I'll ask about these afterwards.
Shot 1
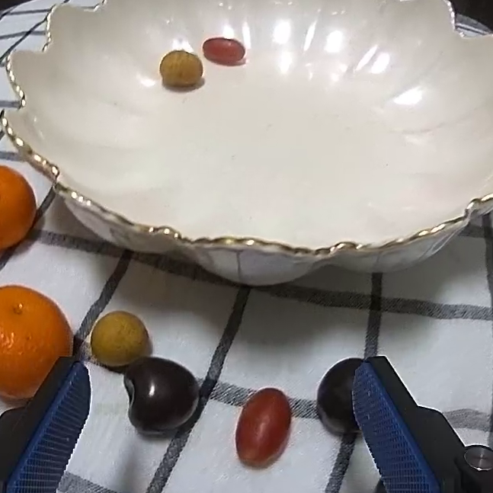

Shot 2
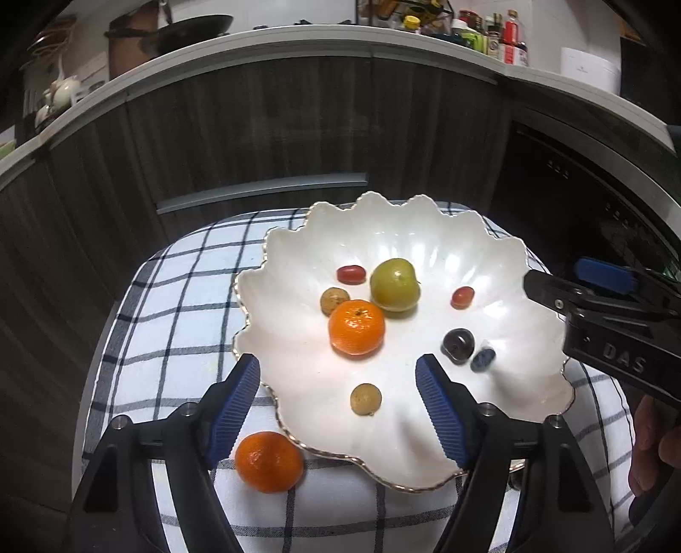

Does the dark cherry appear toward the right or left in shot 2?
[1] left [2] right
[2] right
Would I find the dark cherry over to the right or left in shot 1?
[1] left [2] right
[1] left
